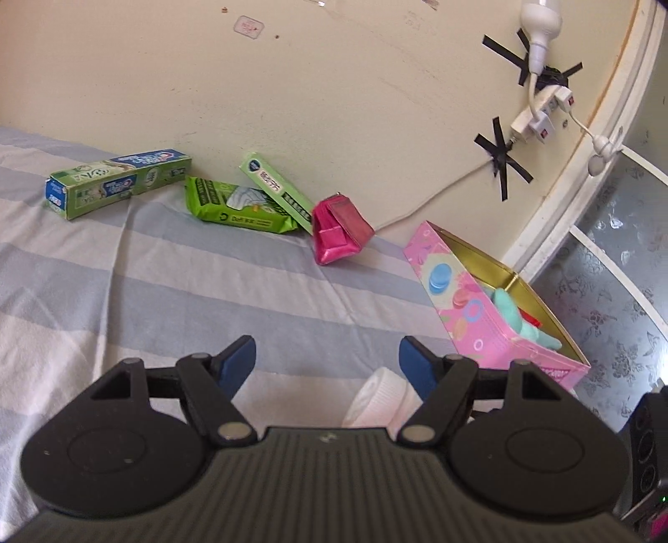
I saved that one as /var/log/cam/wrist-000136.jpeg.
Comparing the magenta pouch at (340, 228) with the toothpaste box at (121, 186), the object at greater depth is the magenta pouch.
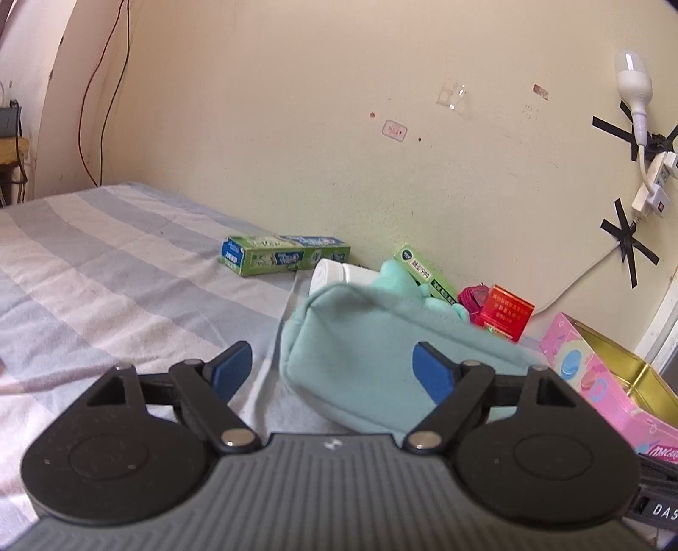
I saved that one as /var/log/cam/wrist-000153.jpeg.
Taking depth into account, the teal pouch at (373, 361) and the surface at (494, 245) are 0.401 m apart.
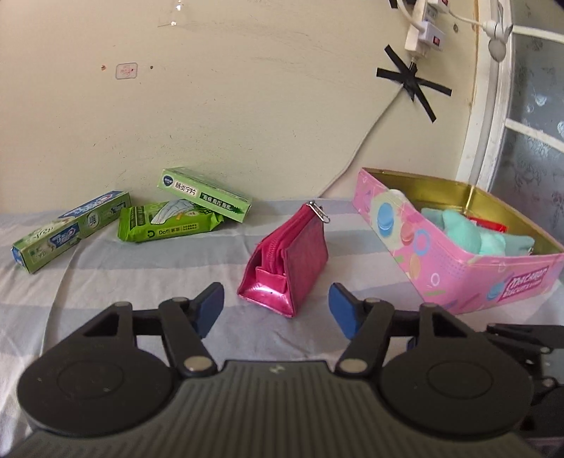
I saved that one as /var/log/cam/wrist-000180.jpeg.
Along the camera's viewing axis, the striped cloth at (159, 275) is 0.239 m out.
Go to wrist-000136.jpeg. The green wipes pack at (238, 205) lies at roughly 0.329 m from the camera.
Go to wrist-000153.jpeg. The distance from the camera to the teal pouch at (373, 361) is 0.151 m.
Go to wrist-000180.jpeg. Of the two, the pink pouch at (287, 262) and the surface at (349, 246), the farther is the surface at (349, 246).
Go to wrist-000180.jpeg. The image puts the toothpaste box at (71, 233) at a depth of 0.256 m.
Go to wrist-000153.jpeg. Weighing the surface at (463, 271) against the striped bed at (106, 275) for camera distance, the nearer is the striped bed at (106, 275).
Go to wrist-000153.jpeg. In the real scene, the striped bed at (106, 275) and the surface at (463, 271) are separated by 0.485 m, point to point.
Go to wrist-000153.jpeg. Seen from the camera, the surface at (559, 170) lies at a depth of 0.396 m.
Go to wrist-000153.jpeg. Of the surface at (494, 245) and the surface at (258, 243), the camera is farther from the surface at (494, 245).
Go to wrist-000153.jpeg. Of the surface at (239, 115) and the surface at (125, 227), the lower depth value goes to the surface at (125, 227).
